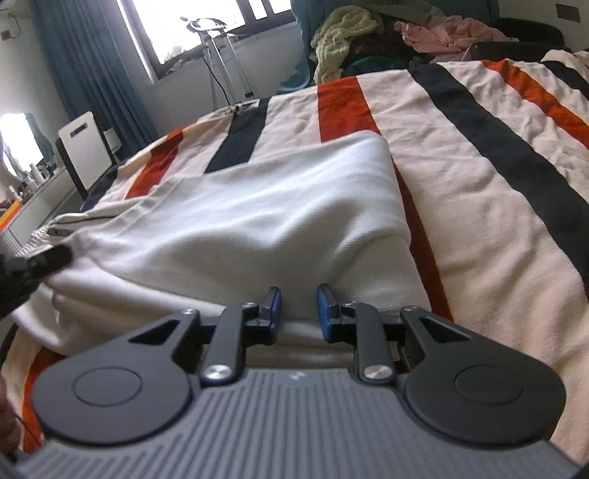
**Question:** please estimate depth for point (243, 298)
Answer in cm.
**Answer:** 15.1 cm.

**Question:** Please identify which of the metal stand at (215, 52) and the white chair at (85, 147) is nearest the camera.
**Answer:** The white chair.

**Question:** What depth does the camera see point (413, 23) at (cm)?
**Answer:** 98.4 cm.

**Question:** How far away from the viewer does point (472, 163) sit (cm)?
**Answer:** 26.2 cm.

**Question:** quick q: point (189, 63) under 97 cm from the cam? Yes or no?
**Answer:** No.

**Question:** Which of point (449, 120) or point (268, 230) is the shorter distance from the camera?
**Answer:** Point (268, 230).

